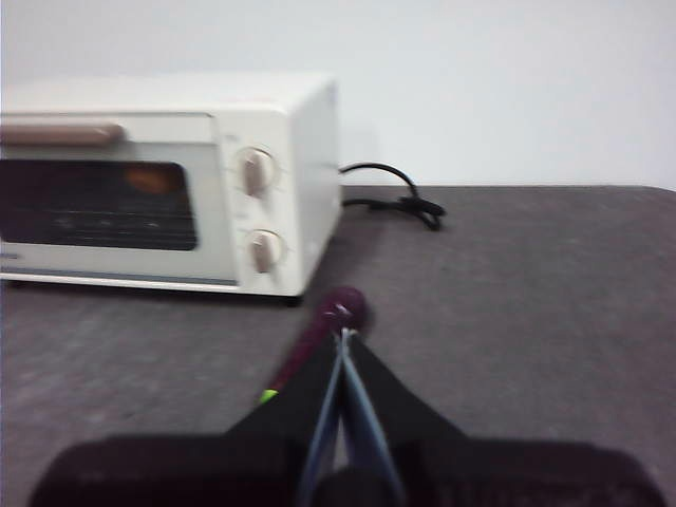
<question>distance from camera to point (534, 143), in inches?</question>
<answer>29.6 in</answer>
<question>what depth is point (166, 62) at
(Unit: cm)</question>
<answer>76.2 cm</answer>
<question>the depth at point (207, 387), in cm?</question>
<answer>39.0 cm</answer>
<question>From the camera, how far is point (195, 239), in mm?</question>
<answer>447 mm</answer>
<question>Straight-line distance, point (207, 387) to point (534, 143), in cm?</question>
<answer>61.5 cm</answer>
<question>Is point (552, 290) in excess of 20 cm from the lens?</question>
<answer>Yes</answer>
